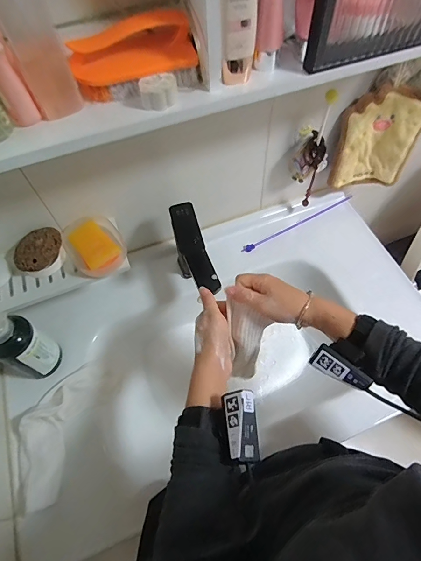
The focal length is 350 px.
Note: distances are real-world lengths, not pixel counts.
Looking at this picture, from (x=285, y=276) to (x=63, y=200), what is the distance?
45.8cm

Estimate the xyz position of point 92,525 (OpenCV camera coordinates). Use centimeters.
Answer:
(-18.1, 37.7, 54.2)

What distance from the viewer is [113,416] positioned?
63.3 cm

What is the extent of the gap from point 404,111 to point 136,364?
2.259 feet

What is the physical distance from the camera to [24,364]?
559 mm

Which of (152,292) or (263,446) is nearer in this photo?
(263,446)

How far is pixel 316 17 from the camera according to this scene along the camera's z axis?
0.372 metres

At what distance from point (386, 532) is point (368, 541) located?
0.46 inches

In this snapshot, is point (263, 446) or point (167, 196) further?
point (167, 196)

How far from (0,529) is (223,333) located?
0.424 metres

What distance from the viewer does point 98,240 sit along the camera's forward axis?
1.953 feet

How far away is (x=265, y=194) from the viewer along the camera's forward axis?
0.759m

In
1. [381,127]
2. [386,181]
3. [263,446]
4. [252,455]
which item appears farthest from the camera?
[386,181]

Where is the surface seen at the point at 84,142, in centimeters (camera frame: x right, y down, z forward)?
(-14.3, -15.6, 39.2)

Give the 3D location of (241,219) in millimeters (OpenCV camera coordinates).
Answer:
(71, -138, 783)

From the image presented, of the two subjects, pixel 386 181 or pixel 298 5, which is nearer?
pixel 298 5

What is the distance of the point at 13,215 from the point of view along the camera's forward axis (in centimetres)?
55.7

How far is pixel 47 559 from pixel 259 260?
0.610 meters

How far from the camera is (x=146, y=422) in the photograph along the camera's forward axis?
2.224 feet

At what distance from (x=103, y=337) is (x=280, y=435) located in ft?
1.234

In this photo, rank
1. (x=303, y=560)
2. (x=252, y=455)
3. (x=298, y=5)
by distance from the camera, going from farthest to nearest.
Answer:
(x=298, y=5) → (x=252, y=455) → (x=303, y=560)

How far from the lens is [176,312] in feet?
2.382

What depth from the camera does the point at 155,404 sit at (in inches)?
27.95
